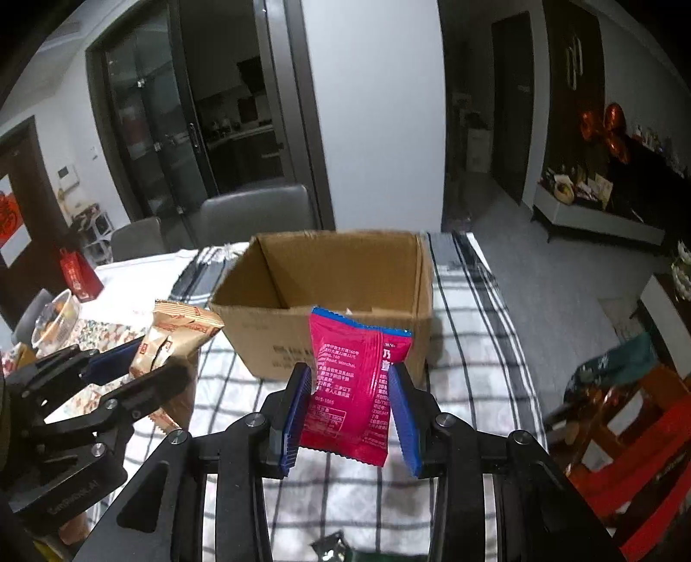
> How far does the point at [505, 289] lie from the point of view of this shot?
143.2 centimeters
> Which is closer to where the photo was taken from, the point at [469, 282] or the point at [197, 356]?
The point at [197, 356]
> If I drew a straight line from the point at [505, 289] to the point at [411, 253], how long would it be?
139.5 centimeters
> How much distance separates the camera from the point at [411, 253]?
34.1 centimeters
> What's the front-to-back distance from the point at [279, 100] to the point at [450, 221], relative to the camera?
39.4 centimeters
